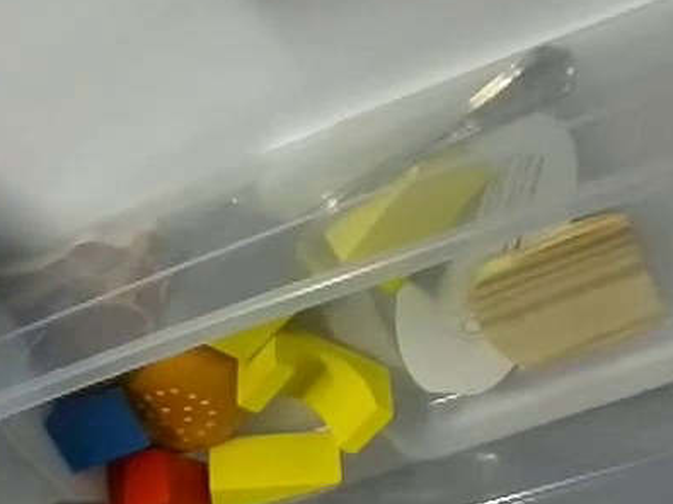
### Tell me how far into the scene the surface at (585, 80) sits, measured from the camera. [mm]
It's 460 mm away.

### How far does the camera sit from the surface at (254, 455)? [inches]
21 in from the camera.

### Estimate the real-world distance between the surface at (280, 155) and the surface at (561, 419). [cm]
Roughly 22 cm.

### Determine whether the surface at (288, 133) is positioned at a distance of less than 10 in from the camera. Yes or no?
no

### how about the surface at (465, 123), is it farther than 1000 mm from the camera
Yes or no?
no

